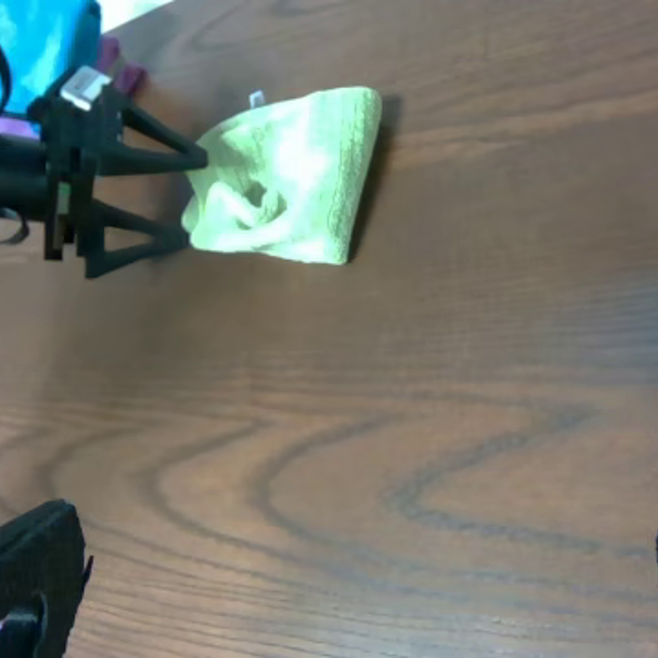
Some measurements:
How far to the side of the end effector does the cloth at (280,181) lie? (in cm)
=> 6.2 cm left.
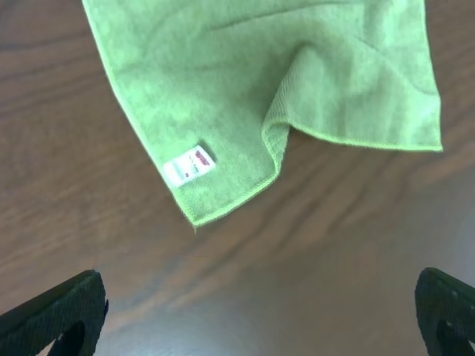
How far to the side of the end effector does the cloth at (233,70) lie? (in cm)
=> 2.0 cm left.
